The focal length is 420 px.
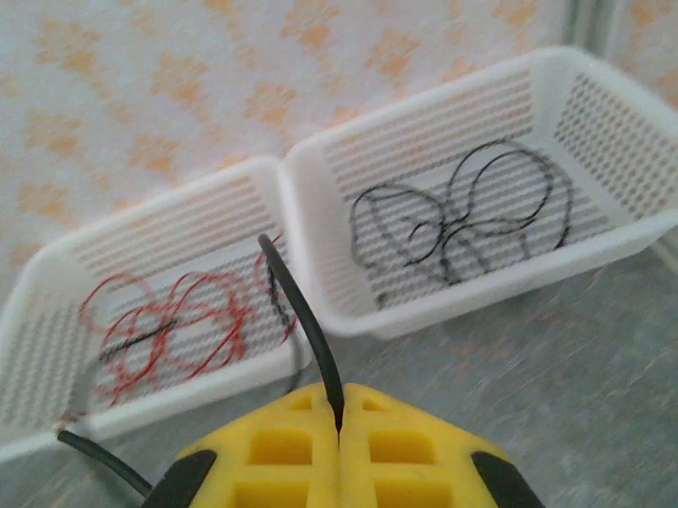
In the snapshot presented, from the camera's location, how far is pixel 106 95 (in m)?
0.406

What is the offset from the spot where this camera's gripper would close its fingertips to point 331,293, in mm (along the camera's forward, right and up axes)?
(269, -11, -2)

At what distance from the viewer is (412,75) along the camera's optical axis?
466 millimetres

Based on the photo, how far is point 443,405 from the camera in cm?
36.7

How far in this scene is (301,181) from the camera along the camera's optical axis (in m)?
0.461

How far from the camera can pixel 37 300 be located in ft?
1.577

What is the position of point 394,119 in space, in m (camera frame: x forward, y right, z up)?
(0.482, 0.060, 0.153)

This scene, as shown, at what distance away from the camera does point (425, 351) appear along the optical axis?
0.401 m

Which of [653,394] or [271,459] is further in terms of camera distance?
[653,394]

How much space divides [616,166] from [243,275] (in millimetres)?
429

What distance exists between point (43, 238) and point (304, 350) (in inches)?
14.67

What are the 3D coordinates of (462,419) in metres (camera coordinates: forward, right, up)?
(0.356, 0.103, -0.146)

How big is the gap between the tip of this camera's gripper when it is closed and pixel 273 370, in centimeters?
29.9

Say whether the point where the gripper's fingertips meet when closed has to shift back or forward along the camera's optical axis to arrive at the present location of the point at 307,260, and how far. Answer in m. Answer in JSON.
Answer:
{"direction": "forward", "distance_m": 0.273}

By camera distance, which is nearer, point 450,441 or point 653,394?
point 450,441

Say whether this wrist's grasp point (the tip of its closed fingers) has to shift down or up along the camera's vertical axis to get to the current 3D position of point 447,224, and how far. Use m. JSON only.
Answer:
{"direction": "up", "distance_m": 0.064}

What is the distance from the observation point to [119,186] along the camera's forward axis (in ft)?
1.583

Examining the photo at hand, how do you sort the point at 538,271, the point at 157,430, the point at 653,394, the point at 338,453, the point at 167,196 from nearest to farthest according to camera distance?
the point at 338,453 < the point at 538,271 < the point at 653,394 < the point at 157,430 < the point at 167,196

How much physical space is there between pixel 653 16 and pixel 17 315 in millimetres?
713

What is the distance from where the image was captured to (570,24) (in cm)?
44.7

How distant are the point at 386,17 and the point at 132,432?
0.507m

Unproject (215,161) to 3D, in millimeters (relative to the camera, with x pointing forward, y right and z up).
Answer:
(487, -151, 105)

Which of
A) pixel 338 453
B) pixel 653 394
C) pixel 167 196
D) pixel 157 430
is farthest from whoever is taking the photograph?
pixel 167 196

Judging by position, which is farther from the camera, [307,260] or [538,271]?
[307,260]

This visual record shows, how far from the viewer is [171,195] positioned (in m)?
0.494

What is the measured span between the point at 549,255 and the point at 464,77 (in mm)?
259

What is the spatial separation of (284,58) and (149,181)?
8.41 inches
